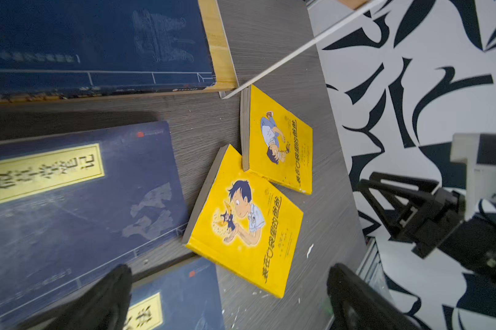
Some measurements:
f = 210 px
Input: Quick one: tapping the navy book near (44, 210) to move it farther from the yellow cartoon book near (244, 223). right or left side, as seen in the image?
Options: right | left
Output: right
Input: Flicking between left and right images of a stereo camera here, which would appear to jump more: the yellow cartoon book near (244, 223) or the navy book near (44, 210)?
Options: the navy book | the yellow cartoon book
Output: the navy book
Input: As the camera sees it, on which side, right or left, is the yellow cartoon book near (244, 223) free to be touched without a sideways swipe also catching the navy book near (44, 210)?
Options: left | right
Output: right
Input: If depth keying removed only the more distant of the navy book near (44, 210) and the yellow cartoon book near (244, 223), would the yellow cartoon book near (244, 223) disappear from the picture?
Options: no | yes
Output: yes
